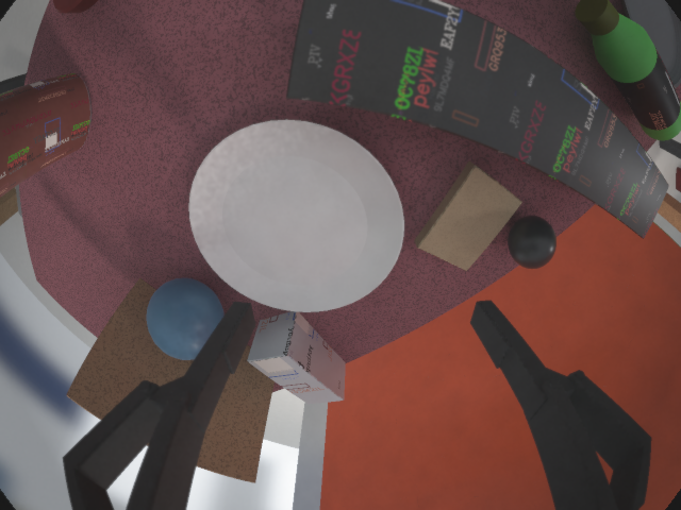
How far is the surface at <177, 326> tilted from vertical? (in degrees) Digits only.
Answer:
42
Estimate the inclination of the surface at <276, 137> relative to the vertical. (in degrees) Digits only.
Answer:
69
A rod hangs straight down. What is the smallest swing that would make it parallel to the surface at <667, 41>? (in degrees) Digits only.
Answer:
90
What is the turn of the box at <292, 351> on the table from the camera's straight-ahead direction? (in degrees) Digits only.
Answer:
30
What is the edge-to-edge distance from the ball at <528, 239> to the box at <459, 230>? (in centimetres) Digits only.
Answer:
0.7
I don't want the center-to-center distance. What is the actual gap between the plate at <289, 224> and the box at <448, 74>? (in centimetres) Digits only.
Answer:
1.5
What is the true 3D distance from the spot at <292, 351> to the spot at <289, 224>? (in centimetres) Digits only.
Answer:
10.4
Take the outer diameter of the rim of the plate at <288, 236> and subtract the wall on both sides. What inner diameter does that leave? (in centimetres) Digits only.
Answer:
15.1
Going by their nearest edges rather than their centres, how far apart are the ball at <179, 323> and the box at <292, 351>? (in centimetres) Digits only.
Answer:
2.9
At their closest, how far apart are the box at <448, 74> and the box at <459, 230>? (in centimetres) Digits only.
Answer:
1.7
